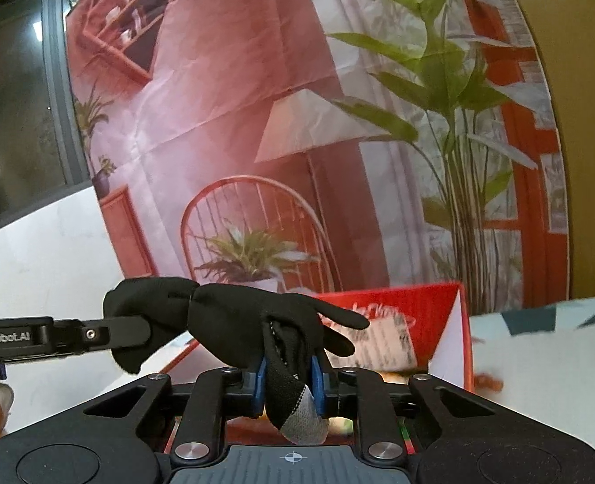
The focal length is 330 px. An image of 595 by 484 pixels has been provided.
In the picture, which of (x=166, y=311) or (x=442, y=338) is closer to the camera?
(x=166, y=311)

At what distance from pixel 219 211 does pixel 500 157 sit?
2.048 ft

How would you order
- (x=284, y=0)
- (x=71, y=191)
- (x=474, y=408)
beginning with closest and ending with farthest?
(x=474, y=408) < (x=284, y=0) < (x=71, y=191)

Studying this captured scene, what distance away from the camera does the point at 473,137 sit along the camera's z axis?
0.511m

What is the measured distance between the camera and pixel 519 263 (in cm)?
53.2

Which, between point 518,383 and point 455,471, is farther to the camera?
point 518,383

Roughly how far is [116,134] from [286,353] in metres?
0.969

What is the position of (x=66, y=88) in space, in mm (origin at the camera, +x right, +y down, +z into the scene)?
(-1064, -756, 1138)

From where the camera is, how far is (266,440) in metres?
0.198

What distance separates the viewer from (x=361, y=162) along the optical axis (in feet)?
2.025

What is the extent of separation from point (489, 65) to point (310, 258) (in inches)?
21.56

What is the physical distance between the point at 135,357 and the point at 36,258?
1220 millimetres

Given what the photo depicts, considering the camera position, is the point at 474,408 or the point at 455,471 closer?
the point at 455,471

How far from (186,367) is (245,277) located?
462 mm

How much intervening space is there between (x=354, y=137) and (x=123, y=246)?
2.607 ft

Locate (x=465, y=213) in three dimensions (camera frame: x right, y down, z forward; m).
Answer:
(0.314, -0.060, 0.561)

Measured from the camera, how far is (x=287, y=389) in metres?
0.121

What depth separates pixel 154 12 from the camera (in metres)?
0.669

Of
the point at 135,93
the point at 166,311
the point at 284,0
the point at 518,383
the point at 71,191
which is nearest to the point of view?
the point at 166,311

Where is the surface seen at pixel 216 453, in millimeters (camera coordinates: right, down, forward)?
(-15, 40, 52)

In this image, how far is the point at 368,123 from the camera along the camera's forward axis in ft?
1.920

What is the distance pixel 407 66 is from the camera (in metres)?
0.521

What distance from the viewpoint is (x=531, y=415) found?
0.828 feet
